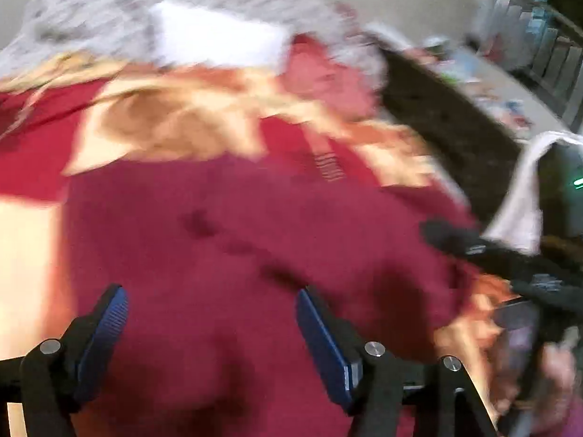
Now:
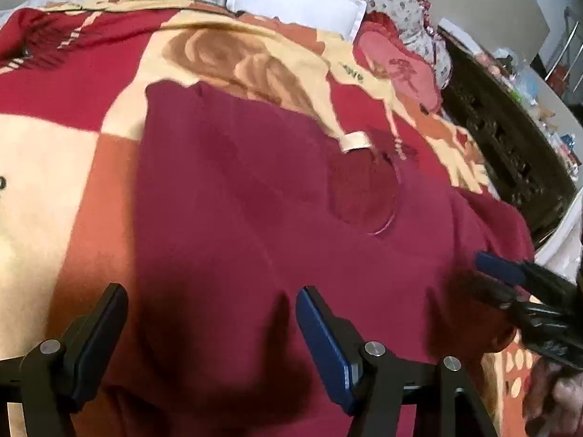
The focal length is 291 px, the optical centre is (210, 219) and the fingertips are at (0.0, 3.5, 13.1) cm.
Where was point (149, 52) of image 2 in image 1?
[88, 126]
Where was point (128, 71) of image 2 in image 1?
[74, 146]
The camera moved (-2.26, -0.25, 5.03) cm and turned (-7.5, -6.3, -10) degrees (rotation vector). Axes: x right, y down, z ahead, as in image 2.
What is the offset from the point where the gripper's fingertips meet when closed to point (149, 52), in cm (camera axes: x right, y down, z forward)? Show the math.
In image 1: (88, 126)
Lens distortion: too large to triangulate
Depth by eye ≈ 25.4 cm
Right of the camera ≈ -6.2 cm
Down from the camera ≈ -16.8 cm
Offset = (right, down, depth) - fingertips = (-6.2, -16.8, 25.4) - (0.0, 3.5, 13.1) = (-6.2, -20.3, 12.3) cm
Between the fingers? no
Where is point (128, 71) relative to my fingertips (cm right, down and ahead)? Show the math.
In image 1: (74, 146)
Lens distortion: too large to triangulate
Depth by eye ≈ 23.7 cm
Right of the camera ≈ -7.6 cm
Down from the camera ≈ -13.7 cm
Offset = (right, down, depth) - fingertips = (-7.6, -13.7, 23.7) - (0.0, 3.5, 13.1) = (-7.6, -17.2, 10.6) cm
Between the fingers? no
